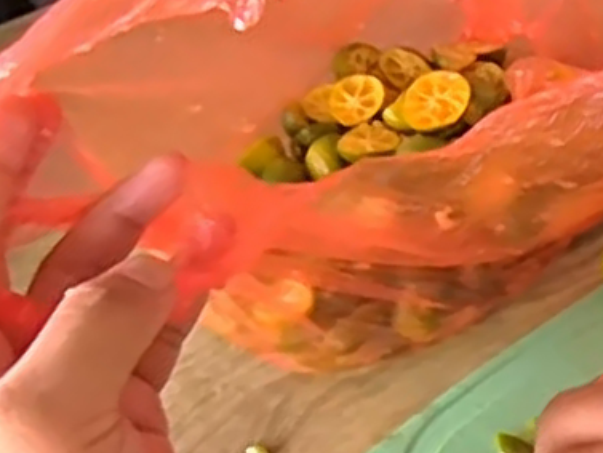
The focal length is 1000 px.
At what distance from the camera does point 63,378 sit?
0.798ft

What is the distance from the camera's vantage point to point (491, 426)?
38.4 centimetres

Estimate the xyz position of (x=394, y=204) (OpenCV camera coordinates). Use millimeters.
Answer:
(32, -8, 345)

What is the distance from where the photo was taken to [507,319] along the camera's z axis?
41.9 centimetres

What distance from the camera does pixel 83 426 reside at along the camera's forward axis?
242mm

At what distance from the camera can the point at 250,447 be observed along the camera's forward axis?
403 millimetres

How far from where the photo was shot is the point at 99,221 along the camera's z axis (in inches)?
12.60

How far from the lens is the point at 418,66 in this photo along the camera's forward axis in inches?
19.11

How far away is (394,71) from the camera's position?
488 mm

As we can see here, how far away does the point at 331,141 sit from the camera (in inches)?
17.79
